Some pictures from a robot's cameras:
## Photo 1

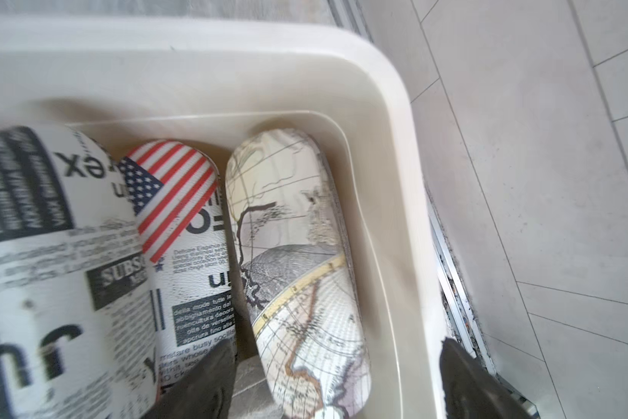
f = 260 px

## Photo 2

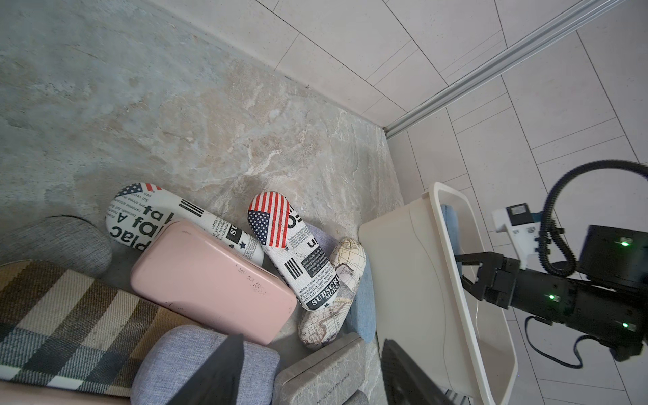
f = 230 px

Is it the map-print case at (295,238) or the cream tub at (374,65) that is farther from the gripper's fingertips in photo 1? The cream tub.
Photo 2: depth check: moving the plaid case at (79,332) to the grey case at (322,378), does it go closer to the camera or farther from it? Farther.
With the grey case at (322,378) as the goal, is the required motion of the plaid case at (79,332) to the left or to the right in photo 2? Right.
